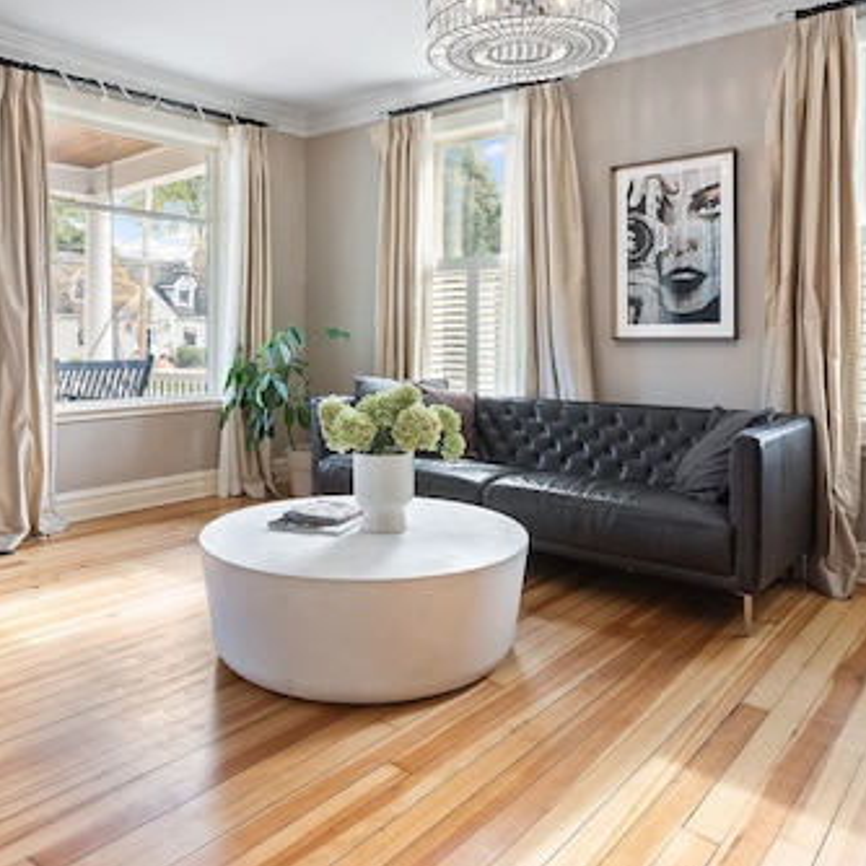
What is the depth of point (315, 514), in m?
2.906
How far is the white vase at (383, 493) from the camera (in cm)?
279.5
